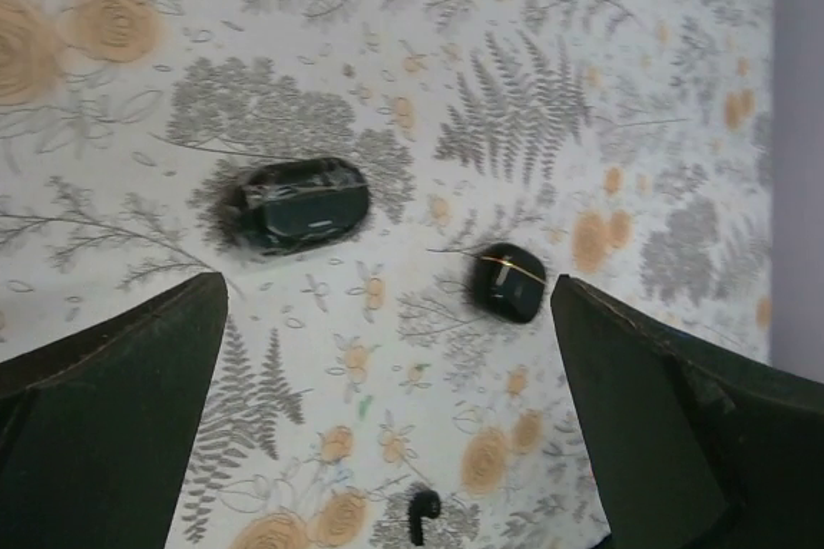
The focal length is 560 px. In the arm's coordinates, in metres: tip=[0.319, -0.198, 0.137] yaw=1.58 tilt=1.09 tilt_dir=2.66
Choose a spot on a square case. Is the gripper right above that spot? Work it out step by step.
Square case: pixel (506, 281)
Spot straight below the gripper: (209, 266)
Error right in the image ≈ 0.165 m
Error up in the image ≈ -0.014 m
Image right, in the arm's axes = (cos(yaw), sin(yaw)) = (cos(1.58), sin(1.58)) = (-0.009, 1.000)
Image up, in the arm's axes = (-sin(yaw), cos(yaw)) = (-1.000, -0.009)
Move = error right × image right + error up × image up = 0.165 × (-0.009, 1.000) + (-0.014) × (-1.000, -0.009) = (0.013, 0.165) m
Goal = tip + move = (0.319, -0.198) + (0.013, 0.165) = (0.332, -0.033) m
Distance to move = √(0.013² + 0.165²) = 0.166 m
Lined up (within 0.02 m)? 0.166 ≥ 0.02, so no
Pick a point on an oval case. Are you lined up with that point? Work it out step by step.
Oval case: pixel (301, 201)
Spot straight below the gripper: (209, 266)
Error right in the image ≈ 0.028 m
Error up in the image ≈ 0.028 m
Image right, in the arm's axes = (cos(yaw), sin(yaw)) = (cos(1.58), sin(1.58)) = (-0.009, 1.000)
Image up, in the arm's axes = (-sin(yaw), cos(yaw)) = (-1.000, -0.009)
Move = error right × image right + error up × image up = 0.028 × (-0.009, 1.000) + 0.028 × (-1.000, -0.009) = (-0.028, 0.028) m
Goal = tip + move = (0.319, -0.198) + (-0.028, 0.028) = (0.291, -0.170) m
Distance to move = √((-0.028)² + 0.028²) = 0.040 m
Lined up (within 0.02 m)? 0.040 ≥ 0.02, so no
